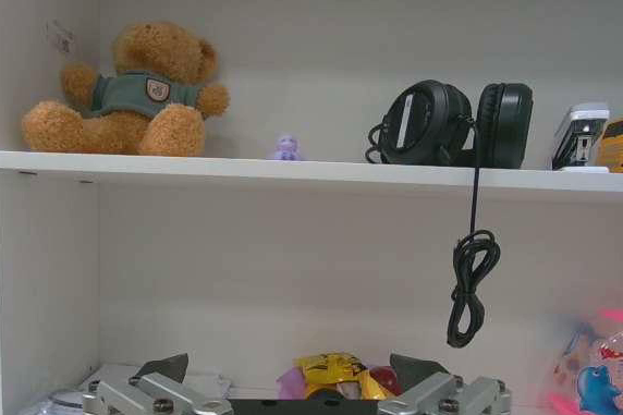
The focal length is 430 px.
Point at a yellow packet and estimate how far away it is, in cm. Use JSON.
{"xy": [324, 369], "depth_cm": 59.6}
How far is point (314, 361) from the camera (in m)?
0.623
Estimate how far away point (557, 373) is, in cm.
66.1
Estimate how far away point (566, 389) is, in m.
0.649
